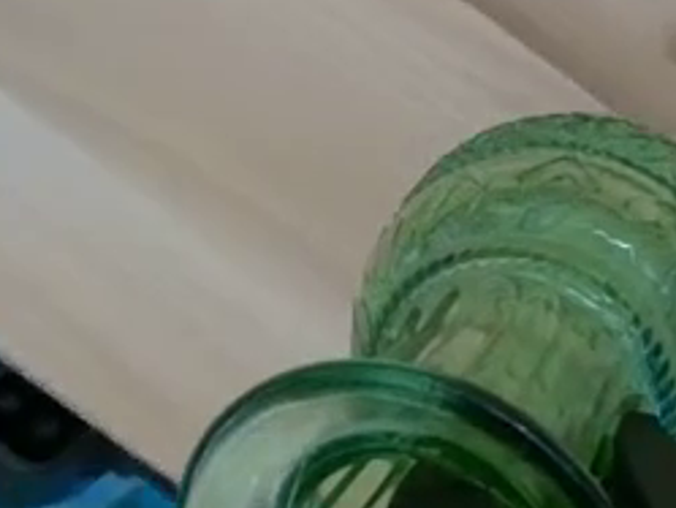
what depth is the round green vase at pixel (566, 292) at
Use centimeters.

about 11.9 centimeters

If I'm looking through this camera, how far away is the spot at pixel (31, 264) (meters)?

about 0.324 meters

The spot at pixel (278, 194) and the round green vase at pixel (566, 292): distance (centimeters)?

about 17.6 centimeters

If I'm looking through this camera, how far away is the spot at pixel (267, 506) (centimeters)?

about 9.5 centimeters

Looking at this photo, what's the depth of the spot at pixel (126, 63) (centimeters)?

about 29.2 centimeters

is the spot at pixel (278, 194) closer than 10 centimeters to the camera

no

